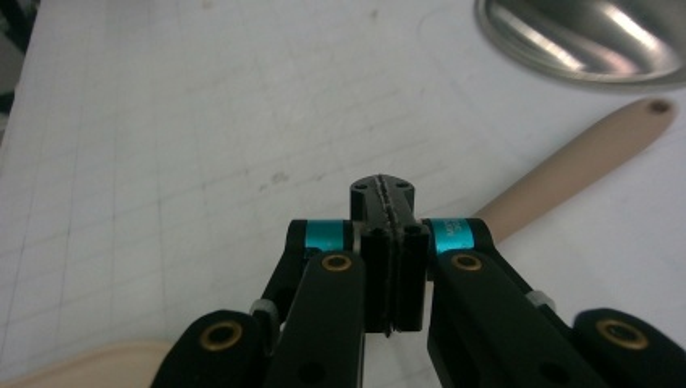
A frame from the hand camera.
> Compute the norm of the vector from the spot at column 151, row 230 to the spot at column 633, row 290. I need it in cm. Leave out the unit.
21.2
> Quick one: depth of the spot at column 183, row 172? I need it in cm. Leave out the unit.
19.2
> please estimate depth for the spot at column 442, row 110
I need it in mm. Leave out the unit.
193
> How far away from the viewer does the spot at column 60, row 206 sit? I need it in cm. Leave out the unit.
19.0
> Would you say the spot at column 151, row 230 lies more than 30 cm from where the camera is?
no
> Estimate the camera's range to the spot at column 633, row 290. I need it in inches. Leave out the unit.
5.3
